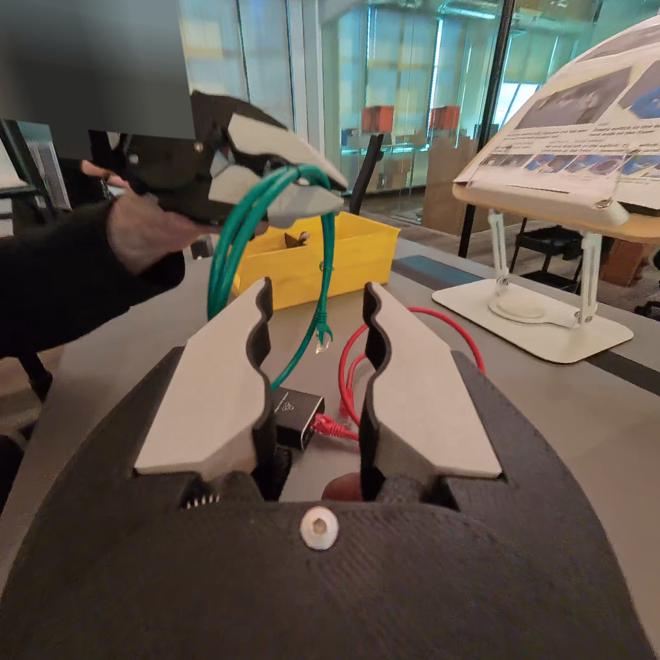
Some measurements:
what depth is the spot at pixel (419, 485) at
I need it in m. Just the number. 0.067
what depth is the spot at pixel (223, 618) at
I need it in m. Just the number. 0.042
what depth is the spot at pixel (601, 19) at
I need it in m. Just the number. 3.785
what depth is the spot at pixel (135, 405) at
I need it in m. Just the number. 0.073
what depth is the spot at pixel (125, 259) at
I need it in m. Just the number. 0.280
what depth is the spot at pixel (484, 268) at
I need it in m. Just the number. 0.650
